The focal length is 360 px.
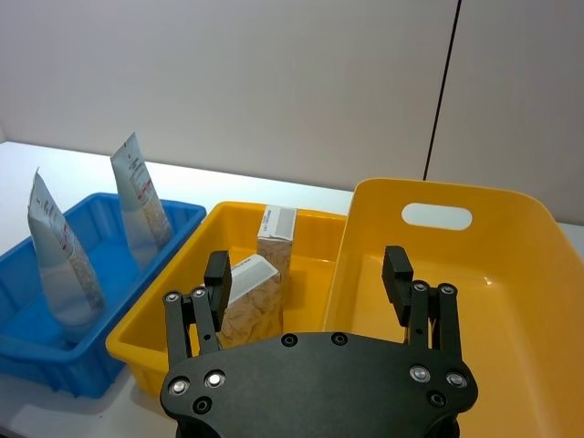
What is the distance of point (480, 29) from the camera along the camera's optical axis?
1.489 feet

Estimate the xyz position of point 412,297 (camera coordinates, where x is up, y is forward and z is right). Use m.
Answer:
(-0.034, 0.152, 0.051)

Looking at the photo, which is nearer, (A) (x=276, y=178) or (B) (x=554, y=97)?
(B) (x=554, y=97)

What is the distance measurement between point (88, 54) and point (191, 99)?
0.203m

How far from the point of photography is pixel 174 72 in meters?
0.617

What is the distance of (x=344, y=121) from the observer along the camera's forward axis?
58.1cm

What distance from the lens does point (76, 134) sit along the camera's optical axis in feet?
2.464

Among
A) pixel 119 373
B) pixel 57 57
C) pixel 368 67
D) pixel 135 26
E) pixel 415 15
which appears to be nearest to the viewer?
pixel 119 373

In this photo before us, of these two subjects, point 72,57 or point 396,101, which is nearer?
point 396,101

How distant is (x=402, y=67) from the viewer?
1.672 feet

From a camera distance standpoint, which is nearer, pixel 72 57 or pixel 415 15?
pixel 415 15

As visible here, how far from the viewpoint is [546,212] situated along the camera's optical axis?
36.6 centimetres

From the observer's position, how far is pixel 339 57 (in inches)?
20.80

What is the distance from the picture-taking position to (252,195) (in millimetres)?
629

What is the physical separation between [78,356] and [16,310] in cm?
18.4

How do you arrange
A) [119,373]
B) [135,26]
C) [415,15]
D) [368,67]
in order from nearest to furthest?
[119,373]
[415,15]
[368,67]
[135,26]

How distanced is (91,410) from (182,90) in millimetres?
508

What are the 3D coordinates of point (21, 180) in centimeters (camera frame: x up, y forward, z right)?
(6.9, 65.6, -50.4)

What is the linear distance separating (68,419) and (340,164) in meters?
0.499

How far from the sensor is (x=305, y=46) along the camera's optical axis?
20.98 inches

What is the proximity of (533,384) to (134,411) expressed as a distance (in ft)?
1.209

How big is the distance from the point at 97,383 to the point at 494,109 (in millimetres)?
581

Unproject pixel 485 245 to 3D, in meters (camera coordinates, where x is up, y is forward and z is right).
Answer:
(-0.035, 0.442, 0.238)
